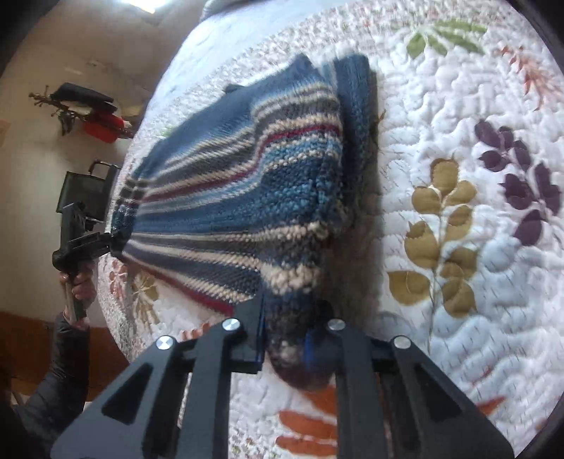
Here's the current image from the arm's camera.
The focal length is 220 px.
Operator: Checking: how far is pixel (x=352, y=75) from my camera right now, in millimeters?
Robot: 132 mm.
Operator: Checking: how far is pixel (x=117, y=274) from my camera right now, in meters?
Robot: 0.423 m.
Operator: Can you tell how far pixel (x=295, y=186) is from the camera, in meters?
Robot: 0.100 m.
